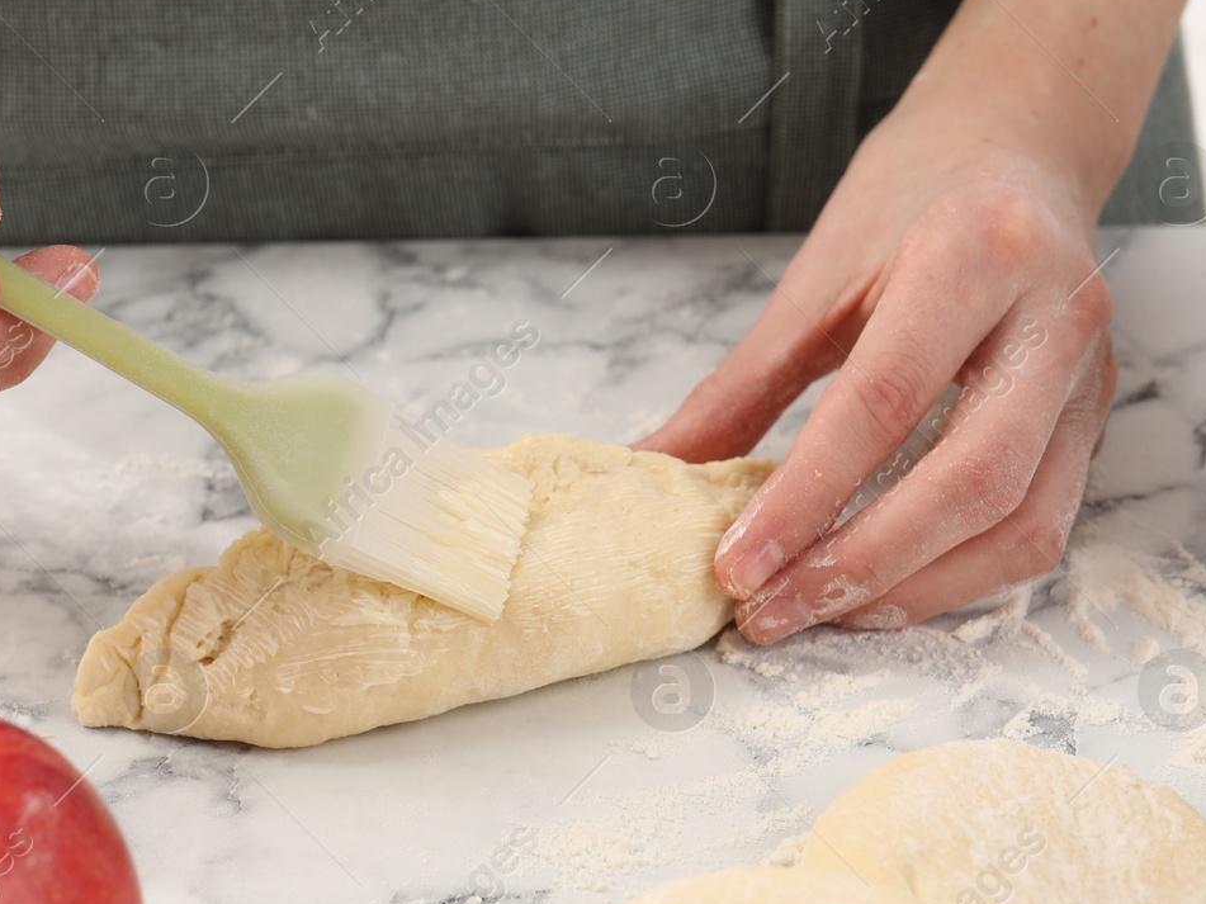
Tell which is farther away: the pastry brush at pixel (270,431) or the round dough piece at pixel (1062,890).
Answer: the pastry brush
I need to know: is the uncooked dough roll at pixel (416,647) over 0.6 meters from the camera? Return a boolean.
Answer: false
